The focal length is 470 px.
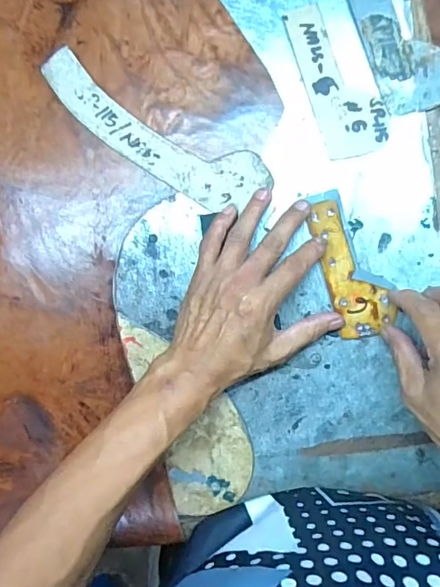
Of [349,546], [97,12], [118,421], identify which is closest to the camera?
[349,546]

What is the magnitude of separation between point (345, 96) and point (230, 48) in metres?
0.10

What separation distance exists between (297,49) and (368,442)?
0.33m

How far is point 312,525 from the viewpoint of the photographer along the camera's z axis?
12.81 inches

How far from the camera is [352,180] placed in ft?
1.27

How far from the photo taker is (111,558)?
0.82 meters

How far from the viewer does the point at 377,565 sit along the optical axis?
0.28 meters

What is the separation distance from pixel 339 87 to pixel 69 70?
0.726 ft

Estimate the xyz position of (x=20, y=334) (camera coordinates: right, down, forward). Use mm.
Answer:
(-177, 36, 413)

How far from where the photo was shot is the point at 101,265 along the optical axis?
15.98 inches

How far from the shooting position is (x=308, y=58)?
37.9cm

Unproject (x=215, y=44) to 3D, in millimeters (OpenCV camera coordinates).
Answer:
(-3, -203, 382)

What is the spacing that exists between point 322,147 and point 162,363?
0.723 ft

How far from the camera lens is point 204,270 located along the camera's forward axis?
37.8cm

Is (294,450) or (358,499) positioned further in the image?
(294,450)

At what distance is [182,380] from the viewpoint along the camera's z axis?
0.36 meters

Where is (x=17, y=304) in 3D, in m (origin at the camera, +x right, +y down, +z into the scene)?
(-0.178, 0.010, 0.411)

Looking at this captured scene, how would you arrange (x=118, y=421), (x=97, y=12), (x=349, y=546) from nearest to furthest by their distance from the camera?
(x=349, y=546) → (x=118, y=421) → (x=97, y=12)

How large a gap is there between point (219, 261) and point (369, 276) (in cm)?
12.7

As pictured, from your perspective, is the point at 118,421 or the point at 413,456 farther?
the point at 413,456

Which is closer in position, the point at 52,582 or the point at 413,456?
the point at 52,582

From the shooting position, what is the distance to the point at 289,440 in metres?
0.41

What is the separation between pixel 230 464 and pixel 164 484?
0.06m
